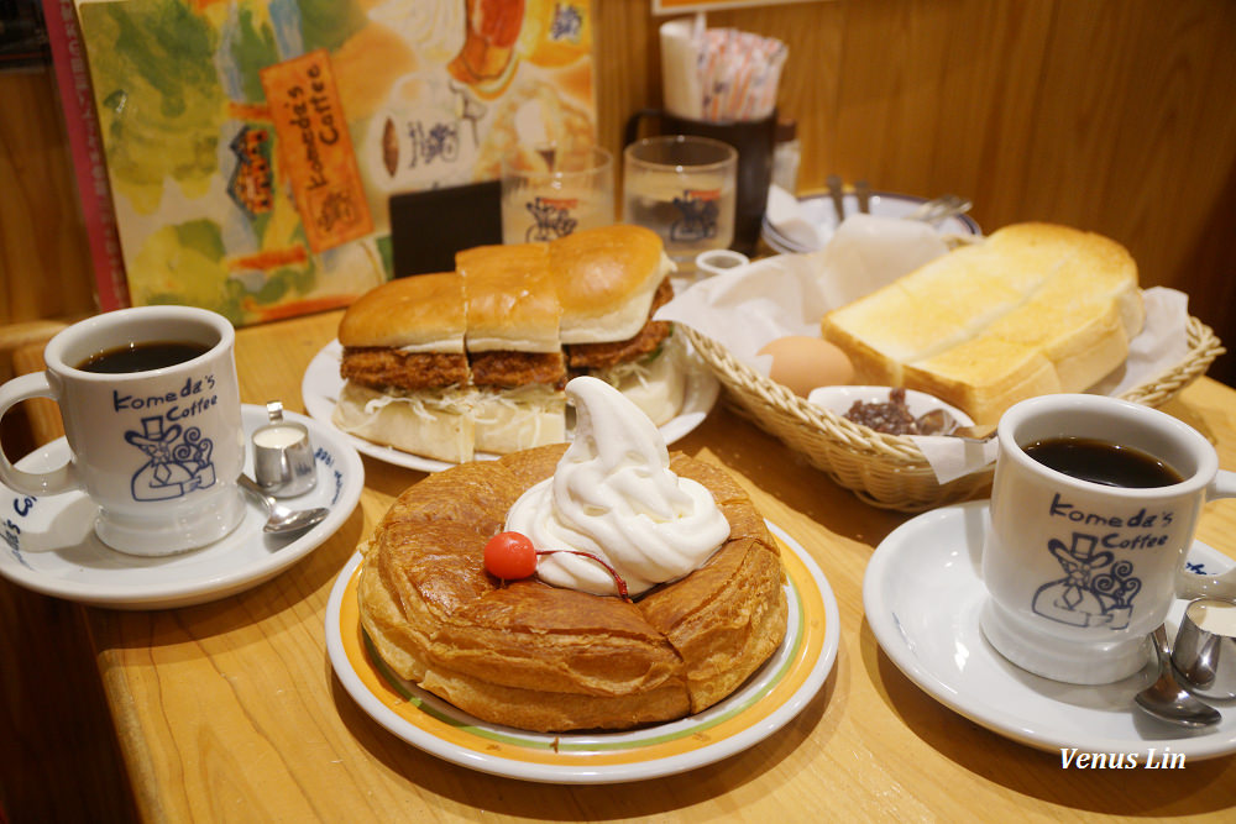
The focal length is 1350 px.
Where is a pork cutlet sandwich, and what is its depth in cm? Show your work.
Location: (509, 344)
Endpoints: (341, 393), (670, 297)
Span in the image = √((670 - 341)² + (393 - 297)²) = 343 px
True span ≈ 17.4 cm
Depth = focal length × true span / span in the image = 1350 × 17.4 / 343 = 68.5 cm
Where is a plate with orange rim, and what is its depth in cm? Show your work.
Location: (601, 749)
Endpoints: (367, 712), (823, 682)
Span in the image = √((823 - 367)² + (712 - 682)²) = 457 px
True span ≈ 17.0 cm
Depth = focal length × true span / span in the image = 1350 × 17.0 / 457 = 50.2 cm
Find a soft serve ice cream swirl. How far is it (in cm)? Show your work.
Location: (617, 503)
Endpoints: (567, 384), (659, 582)
Span in the image = √((659 - 567)² + (582 - 384)²) = 218 px
True span ≈ 8.5 cm
Depth = focal length × true span / span in the image = 1350 × 8.5 / 218 = 52.6 cm
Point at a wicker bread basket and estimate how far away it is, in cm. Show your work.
Location: (880, 451)
Endpoints: (736, 410), (1203, 373)
Span in the image = √((1203 - 736)² + (410 - 373)²) = 468 px
True span ≈ 22.3 cm
Depth = focal length × true span / span in the image = 1350 × 22.3 / 468 = 64.3 cm
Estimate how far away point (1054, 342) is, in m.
0.722
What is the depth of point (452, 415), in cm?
67.3
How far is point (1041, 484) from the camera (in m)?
0.514
